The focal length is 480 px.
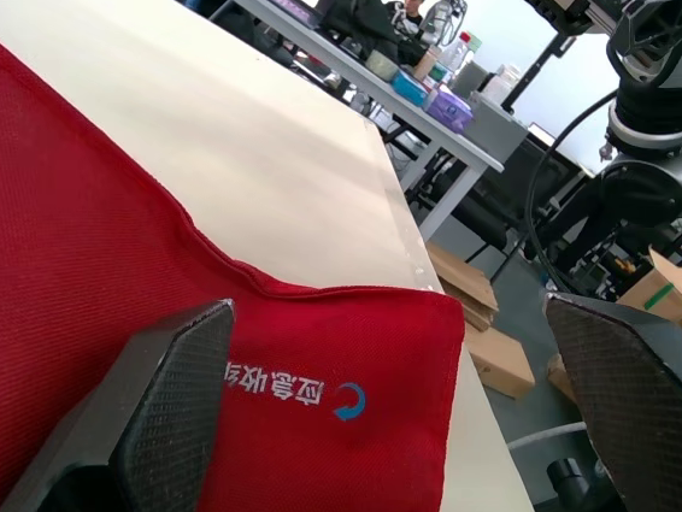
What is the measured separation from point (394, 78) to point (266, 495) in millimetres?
1198

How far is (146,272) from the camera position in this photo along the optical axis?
0.350 ft

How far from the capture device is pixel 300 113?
1.500ft

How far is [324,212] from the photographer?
319mm

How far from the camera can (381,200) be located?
40.0 cm

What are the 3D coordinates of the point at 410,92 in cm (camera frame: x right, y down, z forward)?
(16.8, -39.5, 114.4)

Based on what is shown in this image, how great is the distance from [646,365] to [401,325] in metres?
0.058

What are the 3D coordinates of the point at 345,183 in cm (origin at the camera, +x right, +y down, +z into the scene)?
(0.4, -5.8, 38.5)

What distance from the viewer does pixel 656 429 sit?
6.5cm

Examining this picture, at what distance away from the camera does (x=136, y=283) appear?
0.103m

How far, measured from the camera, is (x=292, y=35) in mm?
1110

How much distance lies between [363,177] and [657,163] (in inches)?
8.78

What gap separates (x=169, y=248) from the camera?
11.6 cm

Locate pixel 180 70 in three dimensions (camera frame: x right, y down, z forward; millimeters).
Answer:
(-122, -141, 361)

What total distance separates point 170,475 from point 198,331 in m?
0.023

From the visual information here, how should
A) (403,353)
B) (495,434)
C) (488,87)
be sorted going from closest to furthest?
(403,353) → (495,434) → (488,87)

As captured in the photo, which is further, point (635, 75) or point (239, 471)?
point (635, 75)

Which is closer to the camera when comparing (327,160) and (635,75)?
(635,75)

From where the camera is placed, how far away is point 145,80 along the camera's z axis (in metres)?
0.312

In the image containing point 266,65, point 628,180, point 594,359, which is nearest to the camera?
point 594,359

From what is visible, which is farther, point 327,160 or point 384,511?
point 327,160

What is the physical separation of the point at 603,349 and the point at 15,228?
0.110 metres

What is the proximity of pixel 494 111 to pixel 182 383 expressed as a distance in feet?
4.109
